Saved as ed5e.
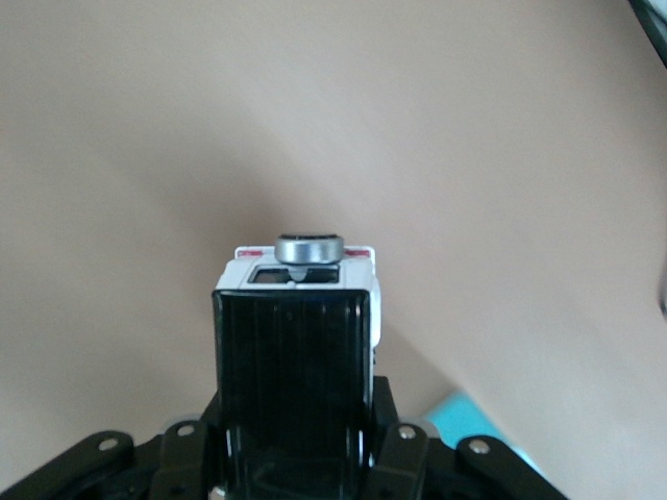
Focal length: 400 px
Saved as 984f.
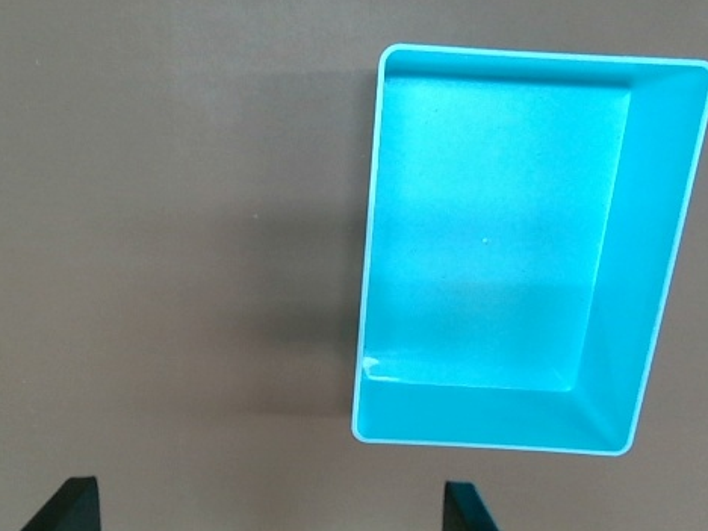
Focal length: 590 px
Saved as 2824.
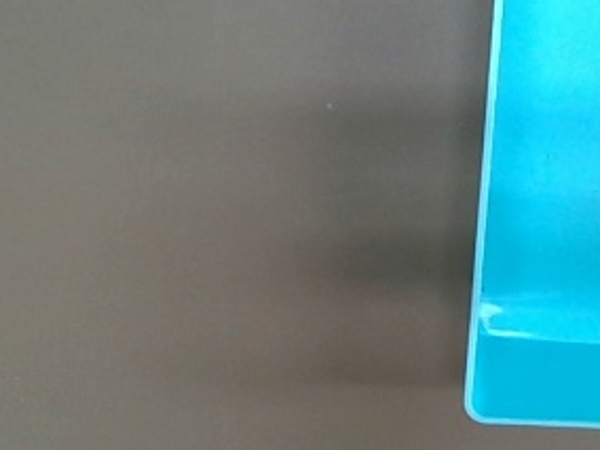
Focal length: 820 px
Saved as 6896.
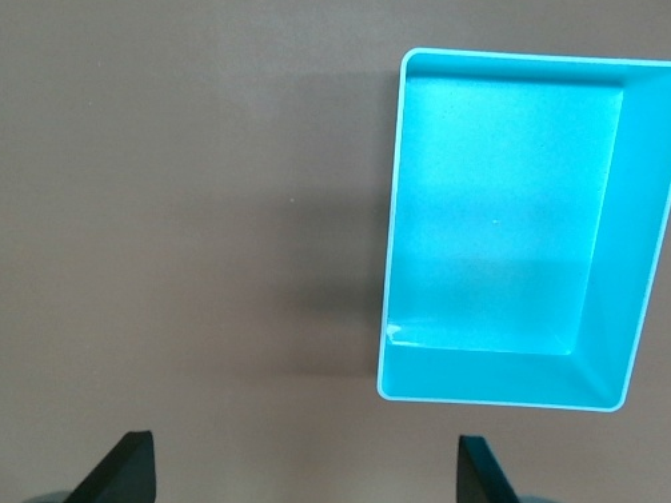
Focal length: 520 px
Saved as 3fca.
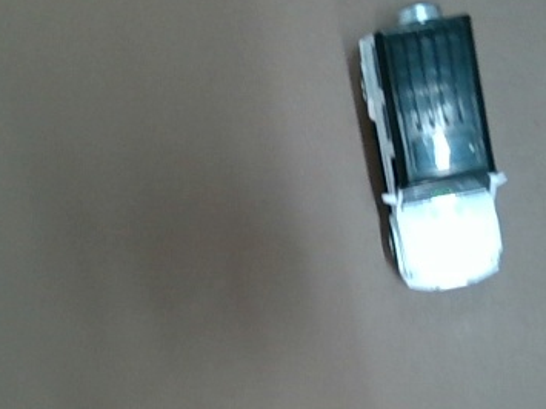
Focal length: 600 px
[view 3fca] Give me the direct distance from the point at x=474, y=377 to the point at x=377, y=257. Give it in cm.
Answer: 8.3 centimeters
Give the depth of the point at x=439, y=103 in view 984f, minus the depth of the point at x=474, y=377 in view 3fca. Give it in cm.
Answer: 22.2 centimeters
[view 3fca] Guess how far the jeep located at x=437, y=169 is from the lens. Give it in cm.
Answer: 26.3 centimeters
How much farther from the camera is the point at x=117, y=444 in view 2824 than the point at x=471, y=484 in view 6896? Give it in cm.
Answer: 52.8 centimeters
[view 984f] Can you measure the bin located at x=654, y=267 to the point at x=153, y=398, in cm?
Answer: 47.9 centimeters
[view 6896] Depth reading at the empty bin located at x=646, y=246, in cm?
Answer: 45.9 centimeters
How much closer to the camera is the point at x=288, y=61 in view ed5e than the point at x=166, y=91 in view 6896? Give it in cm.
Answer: 20.7 centimeters
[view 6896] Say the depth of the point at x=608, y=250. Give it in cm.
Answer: 51.8 centimeters
